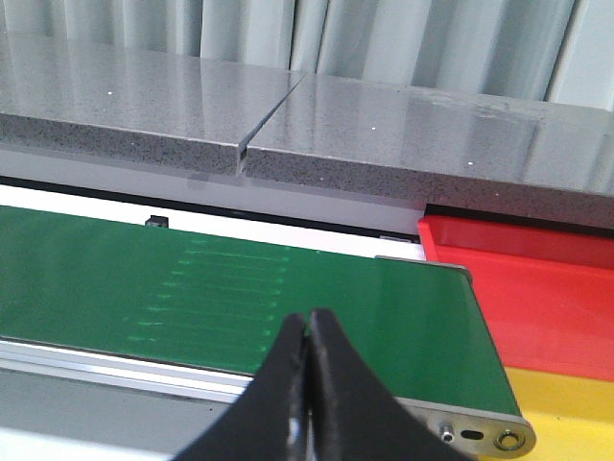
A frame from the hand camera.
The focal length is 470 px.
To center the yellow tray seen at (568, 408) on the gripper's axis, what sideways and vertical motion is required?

right by 0.187 meters; down by 0.178 meters

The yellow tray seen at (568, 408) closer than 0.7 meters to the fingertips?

yes

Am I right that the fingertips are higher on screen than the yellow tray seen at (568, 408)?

yes

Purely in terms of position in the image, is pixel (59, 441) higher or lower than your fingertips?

lower

